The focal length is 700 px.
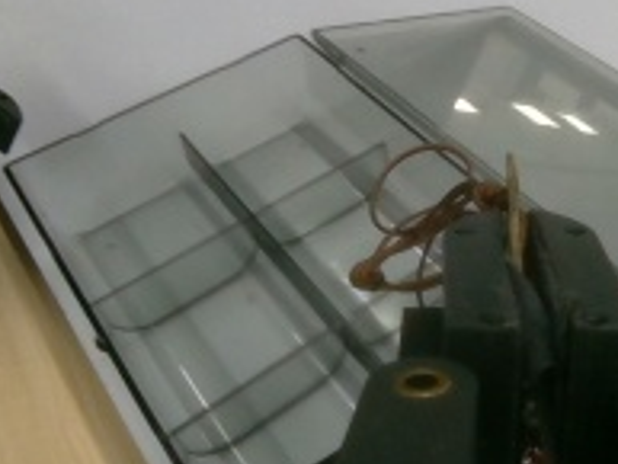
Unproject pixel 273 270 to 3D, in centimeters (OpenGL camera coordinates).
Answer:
(-1.2, -1.4, -26.6)

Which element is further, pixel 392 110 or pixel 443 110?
pixel 443 110

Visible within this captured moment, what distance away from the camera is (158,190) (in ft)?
1.00

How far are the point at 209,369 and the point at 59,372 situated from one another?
0.07 meters

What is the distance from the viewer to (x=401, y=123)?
25.3 cm

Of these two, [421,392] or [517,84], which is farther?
[517,84]

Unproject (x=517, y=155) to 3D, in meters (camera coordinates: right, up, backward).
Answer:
(0.090, 0.033, -0.291)

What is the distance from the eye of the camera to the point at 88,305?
229 mm

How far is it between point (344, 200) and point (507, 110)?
3.72 inches

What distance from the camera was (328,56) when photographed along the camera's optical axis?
281mm

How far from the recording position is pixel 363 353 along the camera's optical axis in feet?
0.75

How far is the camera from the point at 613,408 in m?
0.07

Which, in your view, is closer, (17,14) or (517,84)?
(517,84)

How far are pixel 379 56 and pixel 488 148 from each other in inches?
3.36

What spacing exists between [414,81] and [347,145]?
5.7 centimetres

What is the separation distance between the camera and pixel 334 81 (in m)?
0.28

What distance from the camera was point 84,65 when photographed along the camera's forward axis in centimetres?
38.3
